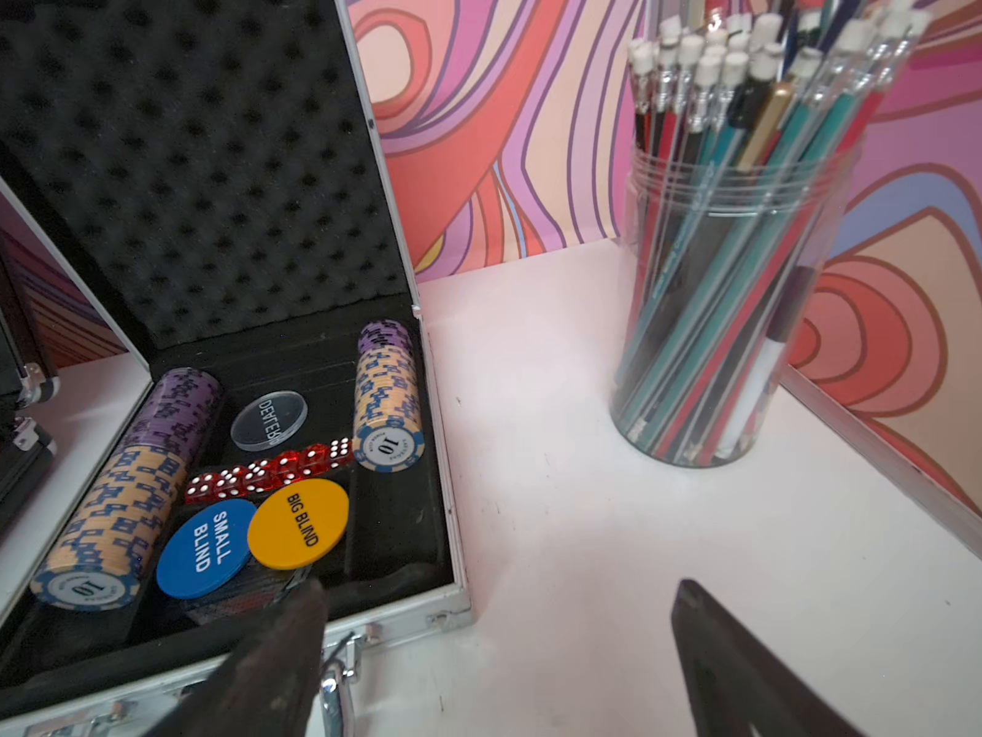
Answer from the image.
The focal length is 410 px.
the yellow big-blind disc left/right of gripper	Left.
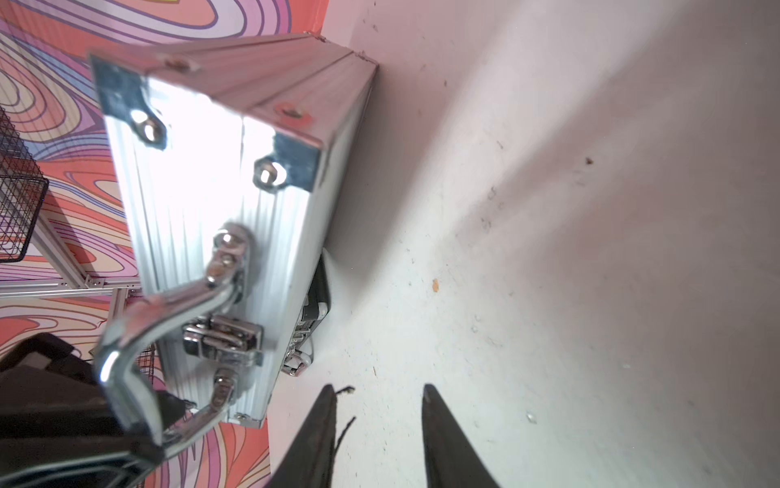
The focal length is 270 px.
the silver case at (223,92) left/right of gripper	Left.
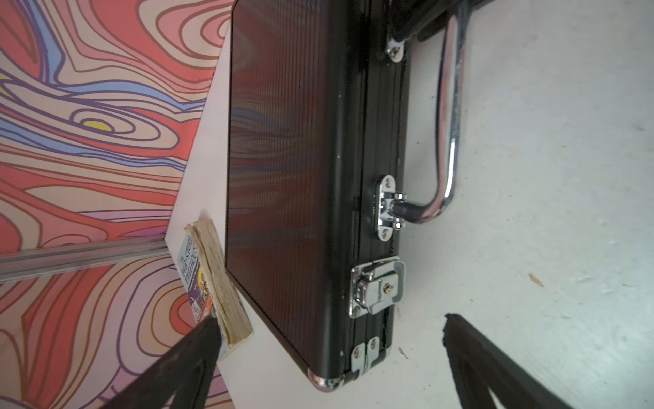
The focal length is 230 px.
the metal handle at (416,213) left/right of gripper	Right.
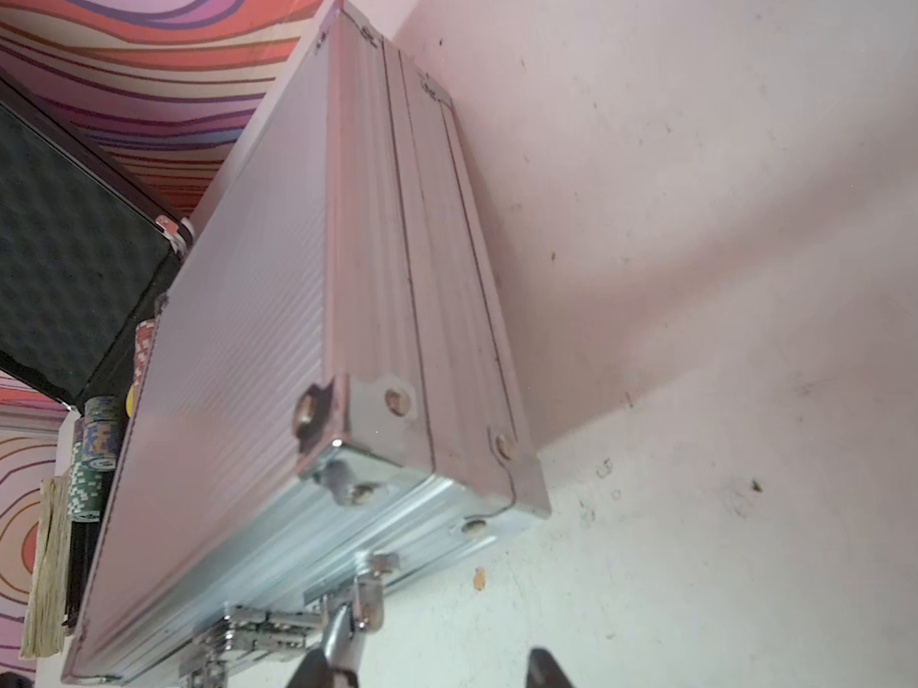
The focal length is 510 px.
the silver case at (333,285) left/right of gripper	Left.
